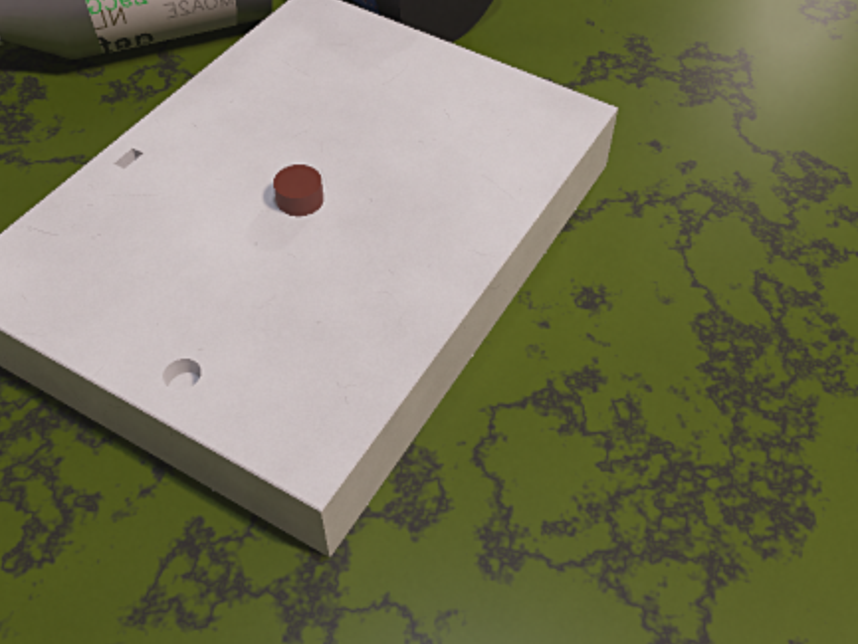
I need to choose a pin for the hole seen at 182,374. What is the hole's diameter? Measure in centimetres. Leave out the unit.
1.0

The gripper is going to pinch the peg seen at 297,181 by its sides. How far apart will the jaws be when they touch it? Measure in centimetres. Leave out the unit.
1.5

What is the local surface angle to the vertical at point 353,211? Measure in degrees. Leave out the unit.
90

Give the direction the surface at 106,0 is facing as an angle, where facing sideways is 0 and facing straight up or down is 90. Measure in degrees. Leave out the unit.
17

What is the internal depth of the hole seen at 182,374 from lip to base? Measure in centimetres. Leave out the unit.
0.7

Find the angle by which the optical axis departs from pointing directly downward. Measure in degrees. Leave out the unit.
37

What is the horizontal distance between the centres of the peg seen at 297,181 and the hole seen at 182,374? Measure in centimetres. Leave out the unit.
7.3

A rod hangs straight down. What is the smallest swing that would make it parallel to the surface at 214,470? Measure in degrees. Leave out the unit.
0

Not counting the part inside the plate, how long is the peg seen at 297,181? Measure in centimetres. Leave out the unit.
0.8

